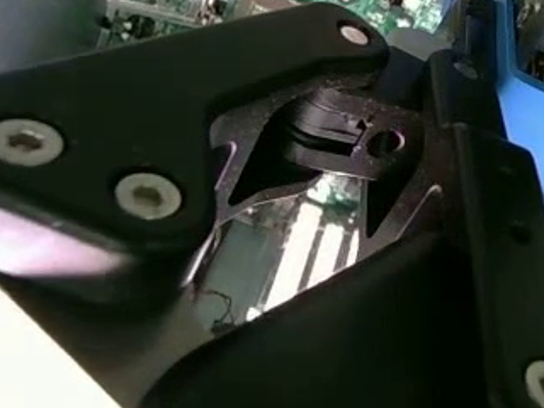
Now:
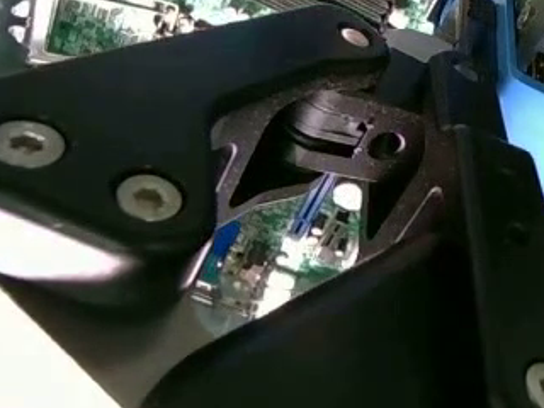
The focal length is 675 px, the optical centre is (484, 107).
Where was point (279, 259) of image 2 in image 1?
[310, 192]
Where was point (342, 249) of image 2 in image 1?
hidden
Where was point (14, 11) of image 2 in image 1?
out of view
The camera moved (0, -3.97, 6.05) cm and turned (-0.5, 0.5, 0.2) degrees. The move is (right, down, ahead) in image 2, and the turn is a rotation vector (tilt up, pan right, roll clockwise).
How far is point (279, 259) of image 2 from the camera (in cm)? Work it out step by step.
Match in image 1: (310, 192)
Lens distortion: small
With the camera's turn undone = (310, 192) rotated by (0.5, -0.5, -0.2) degrees = (304, 187)
Disparity in y = 187 − 259 = -72 px
Pixels from centre = 187 − 107 = 80 px
Depth = (focal length × move down − pixels from centre × move ahead) ÷ disparity = (675 × (-3.97) − 80 × 6.05) ÷ (-72) = (-2679.75 − 484) ÷ (-72) = -3163.75 ÷ (-72) = 43.9 cm
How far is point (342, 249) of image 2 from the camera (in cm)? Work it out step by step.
Match in image 1: hidden, so can't triangulate
Depth ≈ 41.9 cm
